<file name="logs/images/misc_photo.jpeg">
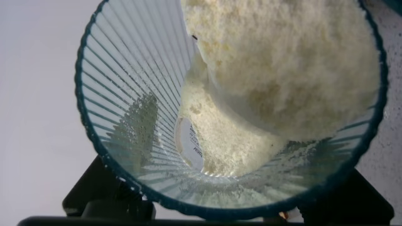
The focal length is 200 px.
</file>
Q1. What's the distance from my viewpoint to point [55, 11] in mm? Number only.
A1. 348

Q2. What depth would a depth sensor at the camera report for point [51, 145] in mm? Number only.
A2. 436

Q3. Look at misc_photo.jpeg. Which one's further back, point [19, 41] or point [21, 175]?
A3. point [21, 175]

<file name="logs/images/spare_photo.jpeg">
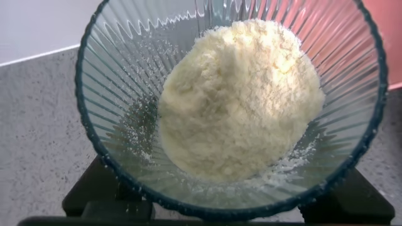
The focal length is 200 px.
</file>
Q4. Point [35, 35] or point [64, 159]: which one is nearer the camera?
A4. point [64, 159]

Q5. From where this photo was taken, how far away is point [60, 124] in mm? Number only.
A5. 288

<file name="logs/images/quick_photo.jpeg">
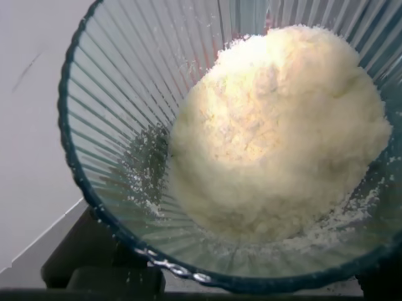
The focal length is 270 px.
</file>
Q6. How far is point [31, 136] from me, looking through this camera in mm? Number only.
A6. 467

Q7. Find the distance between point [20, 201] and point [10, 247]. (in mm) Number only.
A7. 249

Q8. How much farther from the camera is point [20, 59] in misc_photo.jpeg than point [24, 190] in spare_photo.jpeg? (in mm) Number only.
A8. 122

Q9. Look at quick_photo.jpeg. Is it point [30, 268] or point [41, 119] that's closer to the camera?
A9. point [41, 119]

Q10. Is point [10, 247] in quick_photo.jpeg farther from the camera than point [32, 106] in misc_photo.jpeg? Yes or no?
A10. Yes.

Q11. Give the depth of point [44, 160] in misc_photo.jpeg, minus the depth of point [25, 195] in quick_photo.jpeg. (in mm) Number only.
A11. -146

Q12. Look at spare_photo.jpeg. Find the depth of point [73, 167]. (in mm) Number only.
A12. 261

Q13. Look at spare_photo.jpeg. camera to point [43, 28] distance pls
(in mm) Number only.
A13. 304

